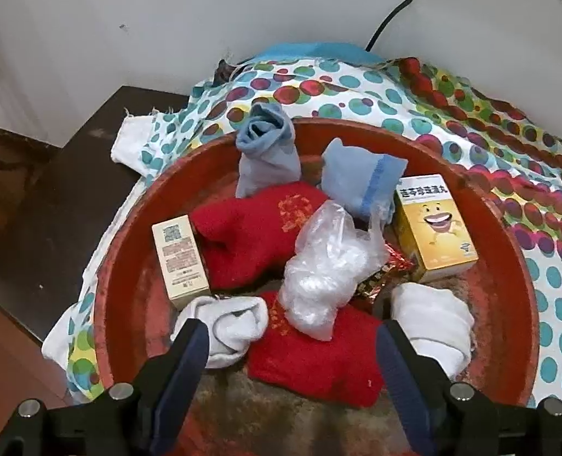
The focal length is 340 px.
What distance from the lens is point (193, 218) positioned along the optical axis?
9.34 inches

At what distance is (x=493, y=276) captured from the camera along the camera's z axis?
248 mm

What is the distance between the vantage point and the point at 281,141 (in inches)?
9.06

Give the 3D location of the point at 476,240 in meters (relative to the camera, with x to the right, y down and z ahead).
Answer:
(0.174, 0.011, 0.263)

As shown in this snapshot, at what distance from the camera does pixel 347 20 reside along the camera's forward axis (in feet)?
1.227

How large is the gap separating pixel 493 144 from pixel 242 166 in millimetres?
308

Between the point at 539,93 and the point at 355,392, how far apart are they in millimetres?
437

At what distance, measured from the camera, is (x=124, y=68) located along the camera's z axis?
23.13 inches

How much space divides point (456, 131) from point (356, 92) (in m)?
0.132

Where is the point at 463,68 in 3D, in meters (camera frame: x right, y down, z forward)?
(0.238, -0.212, 0.358)

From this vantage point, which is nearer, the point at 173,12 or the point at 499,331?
the point at 499,331

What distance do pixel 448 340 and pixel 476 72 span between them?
14.17 inches

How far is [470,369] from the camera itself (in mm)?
213

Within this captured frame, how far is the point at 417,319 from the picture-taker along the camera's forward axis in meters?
0.193

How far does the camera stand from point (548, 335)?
0.733 feet

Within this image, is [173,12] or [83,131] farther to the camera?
[83,131]

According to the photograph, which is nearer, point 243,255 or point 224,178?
point 243,255

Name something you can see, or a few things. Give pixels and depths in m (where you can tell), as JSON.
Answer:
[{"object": "red cloth", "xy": [316, 365], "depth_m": 0.183}, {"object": "foil wrapper", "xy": [385, 272]}, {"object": "yellow box", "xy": [434, 229], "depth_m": 0.242}, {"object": "small beige box", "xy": [179, 256], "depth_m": 0.226}, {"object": "tray", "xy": [525, 294], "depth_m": 0.209}, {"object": "clear plastic bag", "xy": [327, 272]}]
